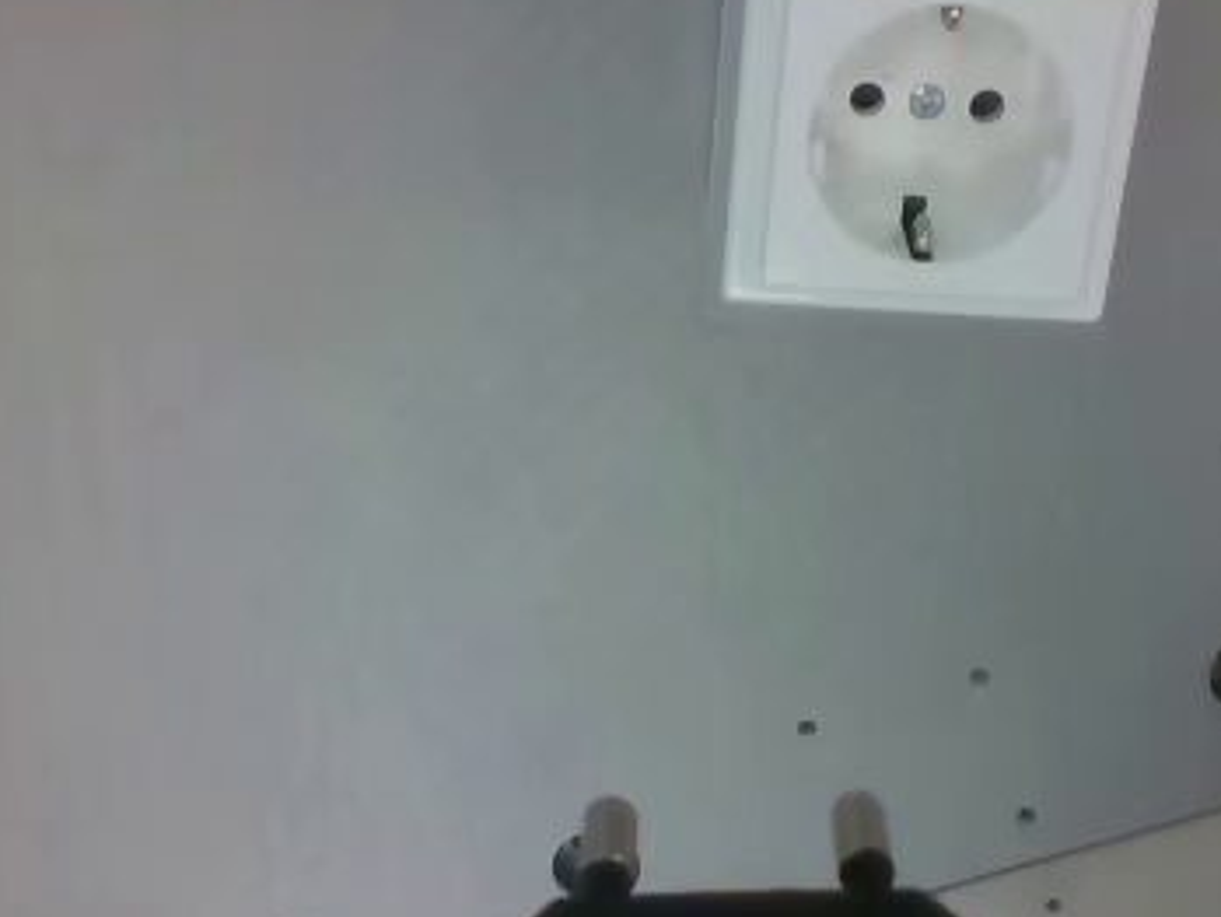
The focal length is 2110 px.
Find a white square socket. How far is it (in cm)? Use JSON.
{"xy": [939, 19], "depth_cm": 31.6}
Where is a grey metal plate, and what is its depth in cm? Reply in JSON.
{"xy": [183, 456], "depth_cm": 39.7}
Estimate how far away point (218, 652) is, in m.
0.418
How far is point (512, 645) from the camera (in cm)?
41.8
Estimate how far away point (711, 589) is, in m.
0.412
